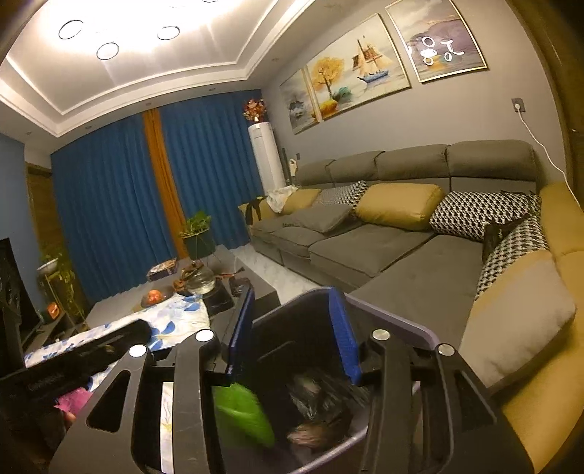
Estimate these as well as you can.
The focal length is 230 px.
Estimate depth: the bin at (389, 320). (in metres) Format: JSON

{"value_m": 0.20}

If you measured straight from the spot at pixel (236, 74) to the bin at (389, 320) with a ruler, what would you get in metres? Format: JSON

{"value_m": 3.44}

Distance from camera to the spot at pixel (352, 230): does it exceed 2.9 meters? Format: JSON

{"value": false}

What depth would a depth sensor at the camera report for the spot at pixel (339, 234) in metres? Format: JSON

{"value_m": 1.61}

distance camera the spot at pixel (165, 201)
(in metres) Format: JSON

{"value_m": 2.72}

